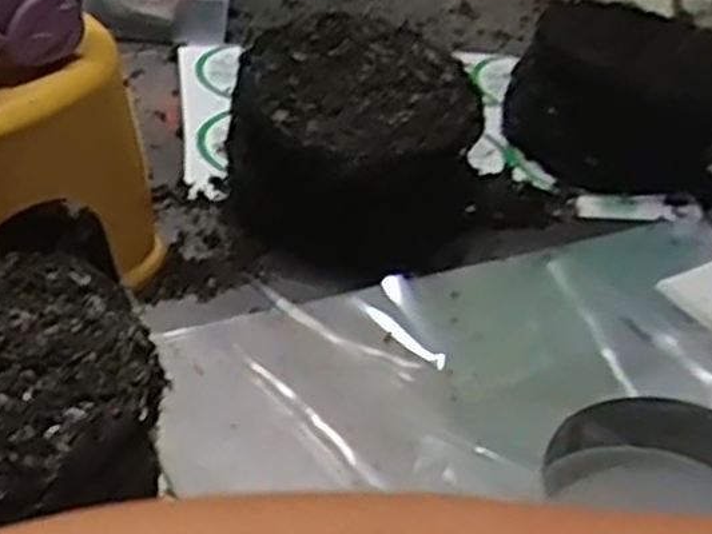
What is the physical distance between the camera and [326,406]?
68.5cm

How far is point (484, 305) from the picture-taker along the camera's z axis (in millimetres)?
804

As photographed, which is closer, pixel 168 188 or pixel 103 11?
pixel 168 188

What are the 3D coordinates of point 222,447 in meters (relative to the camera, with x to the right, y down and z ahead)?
(-0.091, 0.122, 0.622)

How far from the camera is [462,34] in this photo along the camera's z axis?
4.449 ft

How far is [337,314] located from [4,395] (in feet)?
1.10

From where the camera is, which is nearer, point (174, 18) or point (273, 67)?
point (273, 67)

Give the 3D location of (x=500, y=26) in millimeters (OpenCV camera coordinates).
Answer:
(190, -334, 1389)

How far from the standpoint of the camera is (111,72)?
0.64m

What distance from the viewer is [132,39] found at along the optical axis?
45.12 inches

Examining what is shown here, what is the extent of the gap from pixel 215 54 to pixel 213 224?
361mm

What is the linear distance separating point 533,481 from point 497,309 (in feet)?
0.72

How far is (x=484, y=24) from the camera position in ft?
4.57

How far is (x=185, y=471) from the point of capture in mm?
600

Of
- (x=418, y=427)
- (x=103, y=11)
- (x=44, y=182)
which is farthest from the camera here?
(x=103, y=11)

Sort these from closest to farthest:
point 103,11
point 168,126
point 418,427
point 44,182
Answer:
point 418,427 → point 44,182 → point 168,126 → point 103,11

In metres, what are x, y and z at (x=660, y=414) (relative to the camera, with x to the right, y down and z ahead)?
(0.198, 0.100, 0.669)

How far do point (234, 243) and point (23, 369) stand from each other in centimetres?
35.6

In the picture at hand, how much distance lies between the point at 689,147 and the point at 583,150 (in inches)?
4.41

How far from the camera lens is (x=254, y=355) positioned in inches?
28.84

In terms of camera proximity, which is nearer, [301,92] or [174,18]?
[301,92]

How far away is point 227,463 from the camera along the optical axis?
0.61 m

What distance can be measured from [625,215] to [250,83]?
0.39 metres
